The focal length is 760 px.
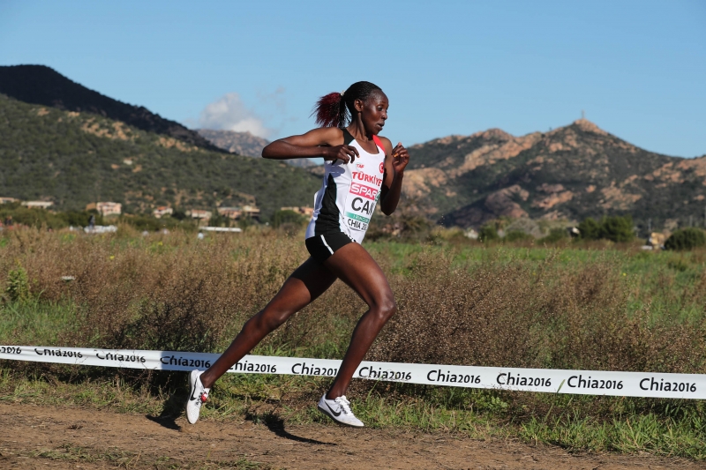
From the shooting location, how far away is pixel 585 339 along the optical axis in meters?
6.57

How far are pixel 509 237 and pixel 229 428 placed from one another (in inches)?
1304

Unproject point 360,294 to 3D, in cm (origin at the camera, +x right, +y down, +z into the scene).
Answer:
(5, 37, 479)

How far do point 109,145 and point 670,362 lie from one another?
66816 mm

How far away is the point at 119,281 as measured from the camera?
30.9ft

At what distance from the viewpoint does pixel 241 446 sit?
4.91 meters

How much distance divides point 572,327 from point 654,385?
1.30 m

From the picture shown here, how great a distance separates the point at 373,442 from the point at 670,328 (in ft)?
9.53

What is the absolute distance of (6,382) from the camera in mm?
6320

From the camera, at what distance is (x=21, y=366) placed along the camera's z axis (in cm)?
659

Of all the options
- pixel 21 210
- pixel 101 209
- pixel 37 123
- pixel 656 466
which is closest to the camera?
pixel 656 466

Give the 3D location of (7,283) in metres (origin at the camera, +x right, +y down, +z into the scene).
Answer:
(-4.13, 0.58, 9.03)

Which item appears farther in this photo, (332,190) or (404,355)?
(404,355)

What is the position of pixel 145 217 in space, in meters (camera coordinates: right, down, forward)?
(-10.24, -0.87, 37.22)

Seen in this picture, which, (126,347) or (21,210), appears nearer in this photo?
(126,347)

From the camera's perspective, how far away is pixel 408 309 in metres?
6.59

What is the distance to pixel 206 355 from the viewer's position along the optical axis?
5855 mm

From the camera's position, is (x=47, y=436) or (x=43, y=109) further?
(x=43, y=109)

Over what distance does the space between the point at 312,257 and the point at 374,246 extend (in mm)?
13778

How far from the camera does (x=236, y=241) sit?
13469mm

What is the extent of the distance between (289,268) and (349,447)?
486 cm

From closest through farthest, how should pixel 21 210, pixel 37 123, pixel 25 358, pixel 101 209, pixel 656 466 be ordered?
1. pixel 656 466
2. pixel 25 358
3. pixel 21 210
4. pixel 101 209
5. pixel 37 123

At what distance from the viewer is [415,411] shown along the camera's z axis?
19.1 feet
